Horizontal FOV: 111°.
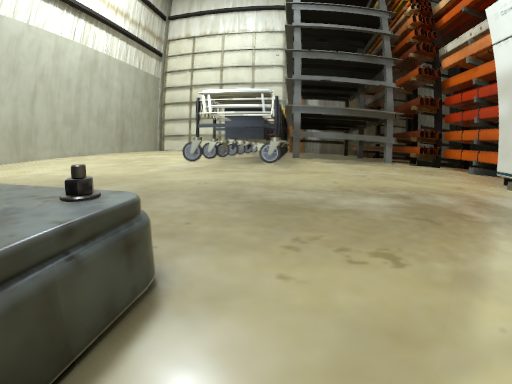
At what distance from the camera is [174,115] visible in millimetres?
7660

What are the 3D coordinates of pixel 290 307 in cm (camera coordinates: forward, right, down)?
(21.5, 3.0, 10.2)

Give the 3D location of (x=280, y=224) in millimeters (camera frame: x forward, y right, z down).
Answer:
(467, 44, 58)

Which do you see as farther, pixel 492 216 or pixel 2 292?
pixel 492 216

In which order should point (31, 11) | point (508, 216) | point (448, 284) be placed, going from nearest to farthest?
point (448, 284), point (508, 216), point (31, 11)

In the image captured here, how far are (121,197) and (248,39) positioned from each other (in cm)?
813.5

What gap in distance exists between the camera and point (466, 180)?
4.826 ft

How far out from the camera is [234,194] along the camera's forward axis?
74.8 cm

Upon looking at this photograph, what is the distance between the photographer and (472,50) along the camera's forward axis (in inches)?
75.49

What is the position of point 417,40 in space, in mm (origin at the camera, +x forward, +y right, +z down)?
(2771, 2259, -2119)

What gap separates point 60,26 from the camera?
10.945 feet

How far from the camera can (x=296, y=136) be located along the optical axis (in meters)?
3.379

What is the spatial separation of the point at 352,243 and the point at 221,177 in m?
0.837

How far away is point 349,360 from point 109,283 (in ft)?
0.590

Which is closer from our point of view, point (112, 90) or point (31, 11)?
point (31, 11)

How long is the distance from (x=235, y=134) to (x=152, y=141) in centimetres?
633.2

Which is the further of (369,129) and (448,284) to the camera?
(369,129)

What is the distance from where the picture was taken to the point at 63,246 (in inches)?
5.26

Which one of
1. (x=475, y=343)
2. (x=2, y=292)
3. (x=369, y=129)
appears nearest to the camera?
(x=2, y=292)

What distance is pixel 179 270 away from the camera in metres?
0.278

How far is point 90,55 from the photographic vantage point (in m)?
4.383

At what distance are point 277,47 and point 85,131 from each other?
5.621m

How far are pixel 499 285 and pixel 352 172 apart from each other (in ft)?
4.733
